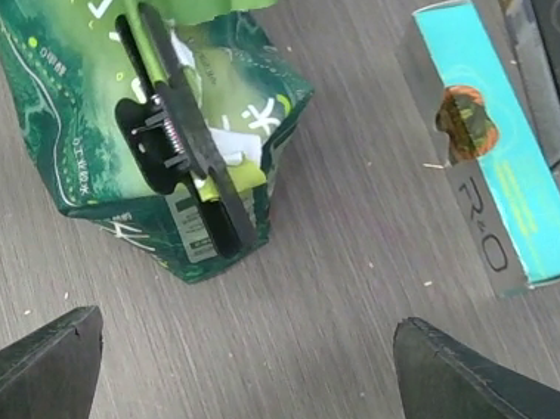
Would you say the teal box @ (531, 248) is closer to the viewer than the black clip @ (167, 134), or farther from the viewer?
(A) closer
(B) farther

(B) farther

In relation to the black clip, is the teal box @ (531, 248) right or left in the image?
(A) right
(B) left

(A) right

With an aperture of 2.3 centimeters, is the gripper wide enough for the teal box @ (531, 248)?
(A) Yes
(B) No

(B) No

